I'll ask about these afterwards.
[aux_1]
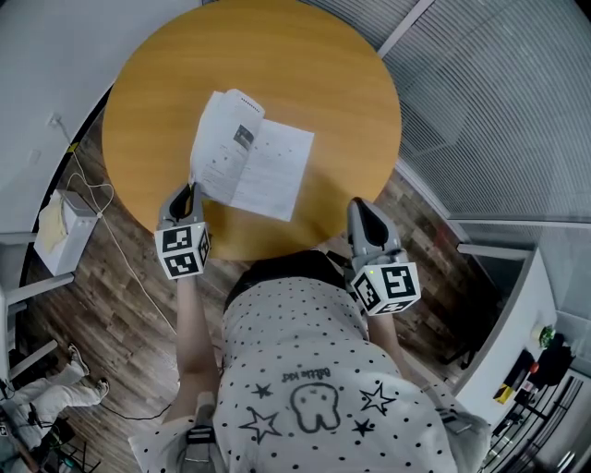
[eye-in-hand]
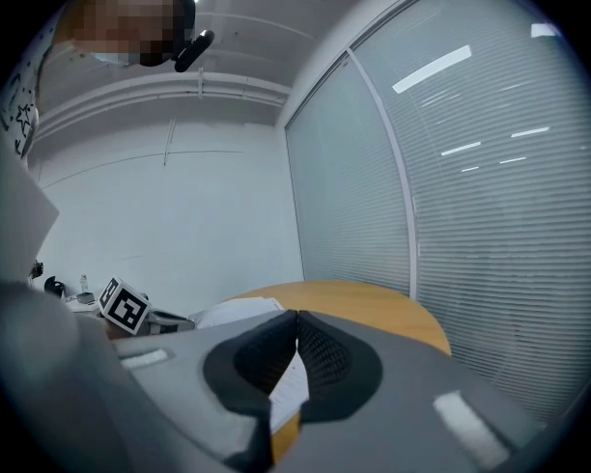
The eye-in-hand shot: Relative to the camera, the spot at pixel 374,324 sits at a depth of 1.3 ft.
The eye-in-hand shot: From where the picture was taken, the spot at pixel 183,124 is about 4.3 ft away.
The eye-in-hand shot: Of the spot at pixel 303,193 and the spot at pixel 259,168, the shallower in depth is the spot at pixel 303,193.
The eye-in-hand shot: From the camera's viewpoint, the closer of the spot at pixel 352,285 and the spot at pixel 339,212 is the spot at pixel 352,285.
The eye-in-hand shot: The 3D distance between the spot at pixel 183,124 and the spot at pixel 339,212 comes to 7.2 ft.
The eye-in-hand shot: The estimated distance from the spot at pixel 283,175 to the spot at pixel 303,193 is 1.7 ft.
